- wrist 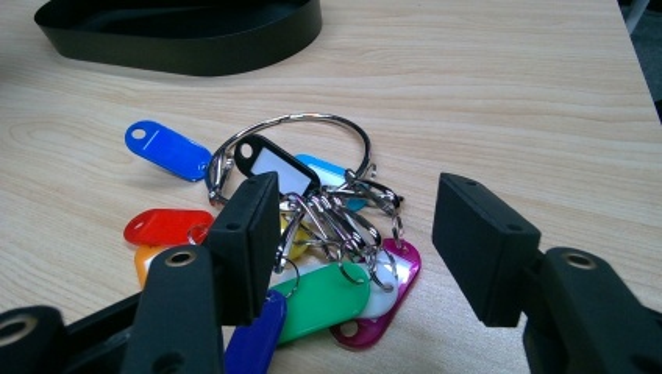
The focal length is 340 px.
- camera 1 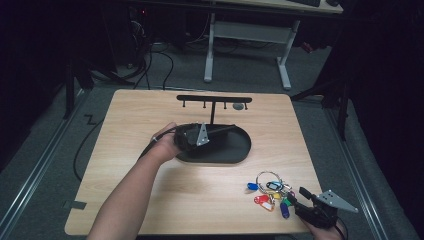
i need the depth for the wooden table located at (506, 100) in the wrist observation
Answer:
approximately 204 mm
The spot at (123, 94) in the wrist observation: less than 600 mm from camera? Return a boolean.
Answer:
true
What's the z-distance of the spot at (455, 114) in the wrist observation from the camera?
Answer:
approximately 200 mm
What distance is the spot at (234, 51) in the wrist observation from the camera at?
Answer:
approximately 247 mm
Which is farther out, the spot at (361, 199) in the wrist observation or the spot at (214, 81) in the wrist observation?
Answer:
the spot at (214, 81) in the wrist observation
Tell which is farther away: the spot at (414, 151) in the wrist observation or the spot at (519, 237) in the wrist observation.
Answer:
the spot at (414, 151) in the wrist observation
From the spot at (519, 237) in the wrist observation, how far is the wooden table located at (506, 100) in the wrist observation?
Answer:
approximately 162 mm
